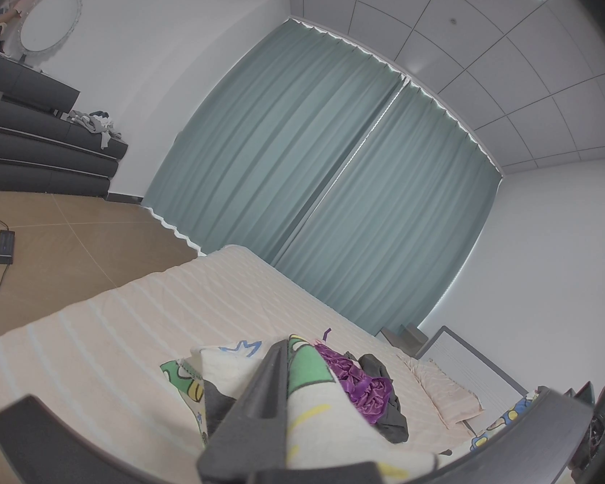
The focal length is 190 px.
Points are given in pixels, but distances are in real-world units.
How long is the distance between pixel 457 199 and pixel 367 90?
4.838ft

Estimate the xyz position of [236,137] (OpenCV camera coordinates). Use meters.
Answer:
(-0.623, -1.019, 1.614)

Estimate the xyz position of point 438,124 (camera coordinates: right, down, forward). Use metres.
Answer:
(1.511, -1.291, 1.612)

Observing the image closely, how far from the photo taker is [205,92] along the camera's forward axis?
1.449 meters

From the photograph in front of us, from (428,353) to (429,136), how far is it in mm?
2167

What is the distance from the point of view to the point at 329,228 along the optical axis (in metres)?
1.697

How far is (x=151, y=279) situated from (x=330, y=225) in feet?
4.755

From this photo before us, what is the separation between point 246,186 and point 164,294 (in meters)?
1.414

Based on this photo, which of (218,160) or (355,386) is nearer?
(355,386)

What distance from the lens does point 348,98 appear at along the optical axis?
1576 mm

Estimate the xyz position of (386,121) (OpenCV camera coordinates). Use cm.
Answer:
(85.3, -119.6, 159.7)

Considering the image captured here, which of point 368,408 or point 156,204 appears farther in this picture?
point 156,204

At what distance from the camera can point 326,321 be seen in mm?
1100

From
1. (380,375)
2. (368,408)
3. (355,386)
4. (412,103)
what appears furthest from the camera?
(412,103)

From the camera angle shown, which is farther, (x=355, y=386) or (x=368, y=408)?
(x=355, y=386)

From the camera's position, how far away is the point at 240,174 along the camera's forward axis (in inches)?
65.41

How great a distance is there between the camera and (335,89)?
1564mm

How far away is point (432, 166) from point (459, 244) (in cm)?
90.1

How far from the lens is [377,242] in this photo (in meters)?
1.717

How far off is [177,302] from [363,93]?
2244mm

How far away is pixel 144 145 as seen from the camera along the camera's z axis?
126.1cm

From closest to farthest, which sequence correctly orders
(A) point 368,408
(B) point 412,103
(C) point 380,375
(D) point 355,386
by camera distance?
(A) point 368,408 < (D) point 355,386 < (C) point 380,375 < (B) point 412,103

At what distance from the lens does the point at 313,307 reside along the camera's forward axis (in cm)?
118.4
